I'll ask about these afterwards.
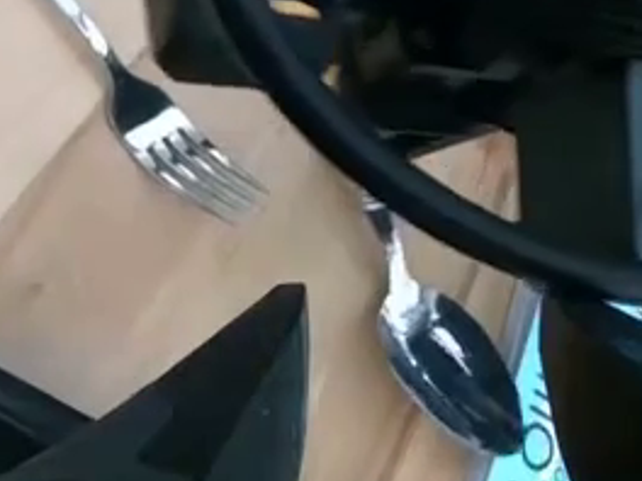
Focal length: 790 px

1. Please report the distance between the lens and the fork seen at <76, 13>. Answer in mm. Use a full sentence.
The estimated depth of the fork seen at <76, 13> from the camera is 239 millimeters.
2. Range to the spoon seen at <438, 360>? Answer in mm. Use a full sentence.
In camera coordinates, the spoon seen at <438, 360> has a depth of 251 millimeters.
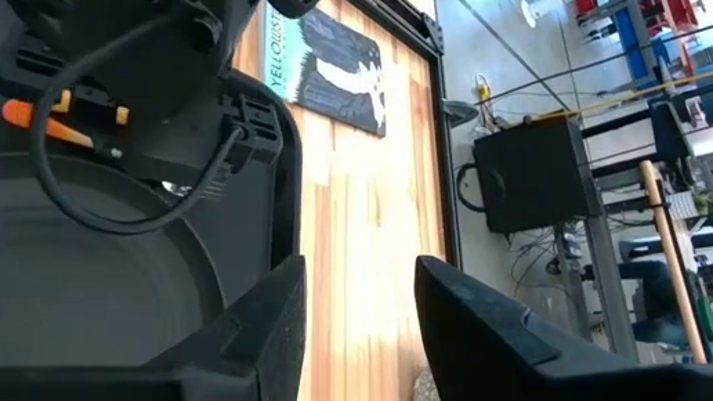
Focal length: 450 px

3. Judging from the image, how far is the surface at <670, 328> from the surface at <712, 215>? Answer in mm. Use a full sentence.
The surface at <670, 328> and the surface at <712, 215> sit about 811 millimeters from each other.
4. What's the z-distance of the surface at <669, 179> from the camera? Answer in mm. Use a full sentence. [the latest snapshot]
The distance between the lens and the surface at <669, 179> is 2845 millimeters.
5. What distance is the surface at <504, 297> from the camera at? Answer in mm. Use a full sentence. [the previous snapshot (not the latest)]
The surface at <504, 297> lies at roughly 285 millimeters from the camera.
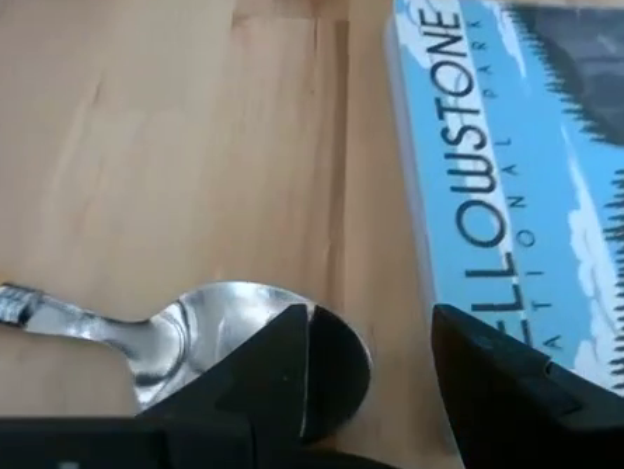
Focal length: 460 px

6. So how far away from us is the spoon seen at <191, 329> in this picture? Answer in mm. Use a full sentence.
Measured from the camera, the spoon seen at <191, 329> is 118 millimeters away.
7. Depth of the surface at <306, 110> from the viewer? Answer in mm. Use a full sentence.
In this image, the depth of the surface at <306, 110> is roughly 159 millimeters.
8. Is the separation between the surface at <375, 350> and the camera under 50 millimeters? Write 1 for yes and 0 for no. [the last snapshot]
0
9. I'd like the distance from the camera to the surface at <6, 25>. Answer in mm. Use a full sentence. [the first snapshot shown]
The surface at <6, 25> has a depth from the camera of 229 millimeters.
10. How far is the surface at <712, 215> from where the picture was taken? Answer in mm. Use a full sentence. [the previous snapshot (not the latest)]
The surface at <712, 215> appears at a camera distance of 2770 millimeters.
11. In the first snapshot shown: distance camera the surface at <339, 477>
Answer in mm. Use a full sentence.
The surface at <339, 477> appears at a camera distance of 239 millimeters.
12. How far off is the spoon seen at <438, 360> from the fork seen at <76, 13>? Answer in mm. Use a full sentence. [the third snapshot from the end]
The fork seen at <76, 13> and the spoon seen at <438, 360> sit about 156 millimeters from each other.
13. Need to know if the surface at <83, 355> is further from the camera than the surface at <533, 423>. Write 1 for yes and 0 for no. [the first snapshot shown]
0
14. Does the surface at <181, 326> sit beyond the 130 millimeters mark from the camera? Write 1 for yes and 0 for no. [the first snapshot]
1
